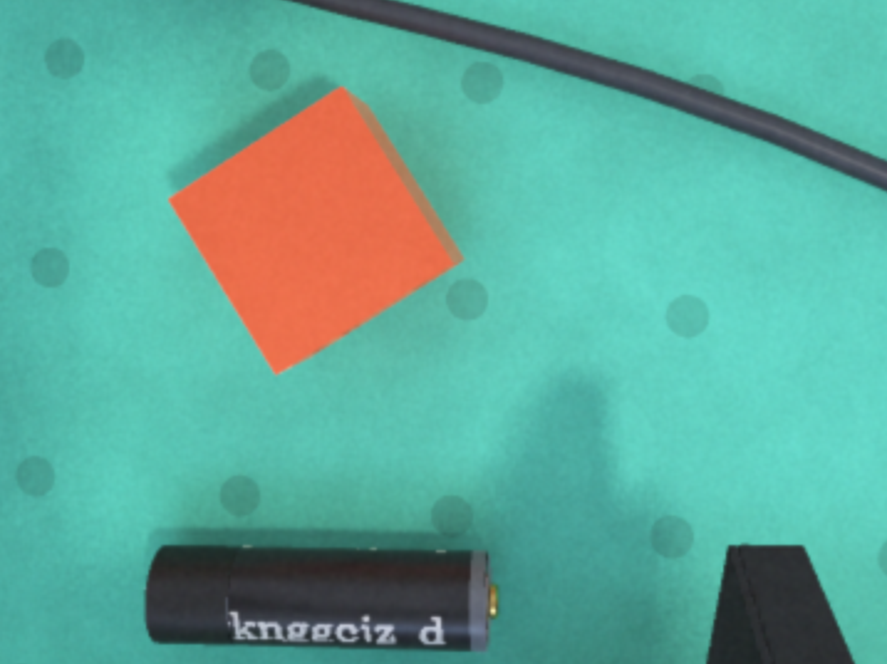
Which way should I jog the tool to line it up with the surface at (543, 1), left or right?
Right, as far as I can tell.
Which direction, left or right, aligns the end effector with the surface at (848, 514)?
Right.
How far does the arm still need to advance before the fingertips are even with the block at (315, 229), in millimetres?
Estimated 50 millimetres.
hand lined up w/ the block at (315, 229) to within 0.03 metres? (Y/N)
Y
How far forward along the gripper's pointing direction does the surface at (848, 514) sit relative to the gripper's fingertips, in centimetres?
It's 4.5 centimetres.
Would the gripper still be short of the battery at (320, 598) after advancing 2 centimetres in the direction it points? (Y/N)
Y
